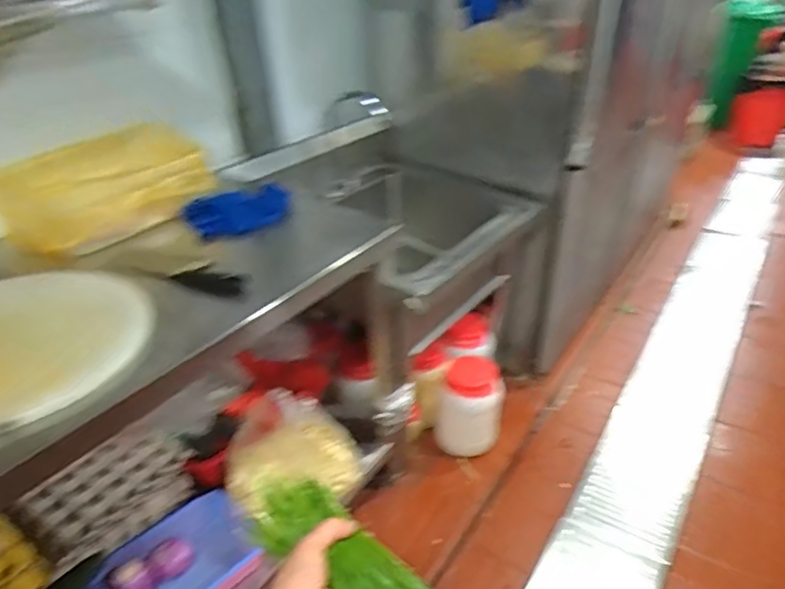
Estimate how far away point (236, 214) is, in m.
1.129
